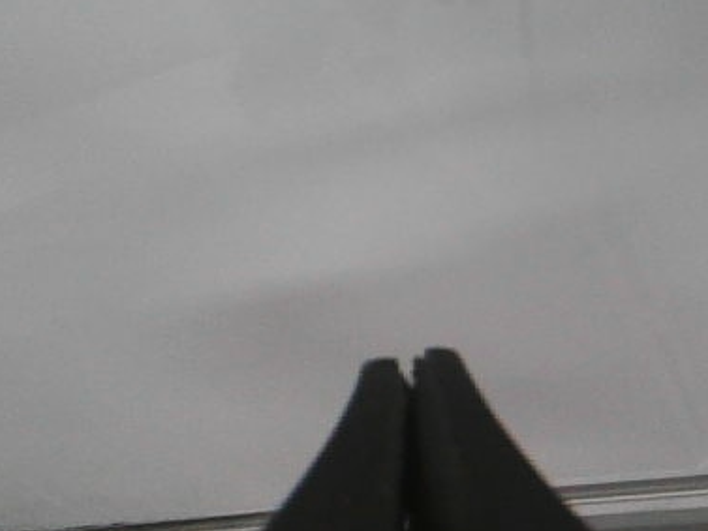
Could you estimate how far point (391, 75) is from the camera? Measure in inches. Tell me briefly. 6.1 inches.
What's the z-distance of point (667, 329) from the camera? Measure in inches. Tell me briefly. Roughly 7.6 inches from the viewpoint.
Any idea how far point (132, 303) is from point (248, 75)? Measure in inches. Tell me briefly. Just about 2.9 inches.
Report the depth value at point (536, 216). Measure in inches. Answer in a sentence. It's about 6.9 inches away.
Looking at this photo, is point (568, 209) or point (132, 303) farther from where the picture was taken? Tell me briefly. point (132, 303)
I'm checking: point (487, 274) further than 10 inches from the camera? nope
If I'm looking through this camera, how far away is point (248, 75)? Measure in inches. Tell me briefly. Looks like 6.3 inches.
